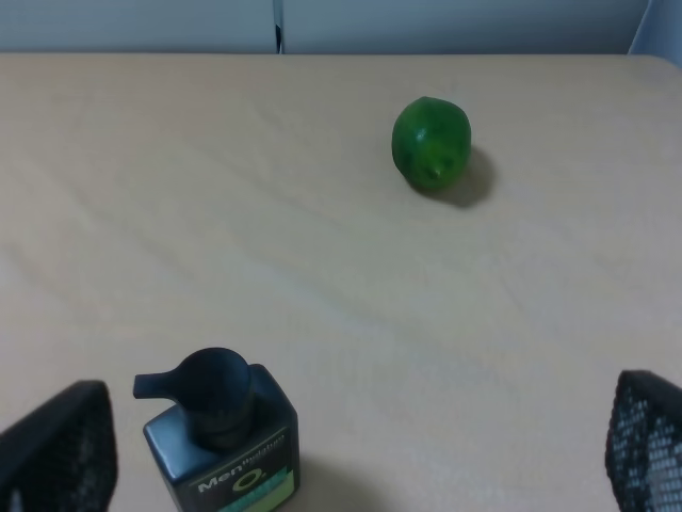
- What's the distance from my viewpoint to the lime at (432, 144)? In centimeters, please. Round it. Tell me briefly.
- Somewhere near 50 cm.
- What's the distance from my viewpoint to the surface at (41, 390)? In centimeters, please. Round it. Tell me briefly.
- Somewhere near 42 cm.
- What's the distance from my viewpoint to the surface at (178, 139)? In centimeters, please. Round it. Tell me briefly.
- Somewhere near 58 cm.
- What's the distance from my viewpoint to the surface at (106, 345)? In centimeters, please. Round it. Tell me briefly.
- Somewhere near 44 cm.
